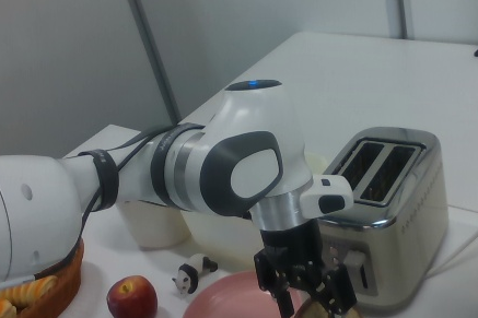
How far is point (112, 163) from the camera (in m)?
0.733
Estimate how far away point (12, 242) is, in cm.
53.6
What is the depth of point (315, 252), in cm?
83.1
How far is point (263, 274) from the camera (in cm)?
90.6
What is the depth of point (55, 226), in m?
0.554
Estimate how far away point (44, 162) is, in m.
0.577
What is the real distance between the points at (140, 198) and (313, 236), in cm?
21.7
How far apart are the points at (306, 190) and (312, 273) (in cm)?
11.4
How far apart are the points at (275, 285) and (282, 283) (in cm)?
1.8
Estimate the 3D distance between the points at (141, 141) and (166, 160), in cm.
5.6
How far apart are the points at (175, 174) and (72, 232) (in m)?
0.169
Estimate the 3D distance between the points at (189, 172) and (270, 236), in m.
0.163
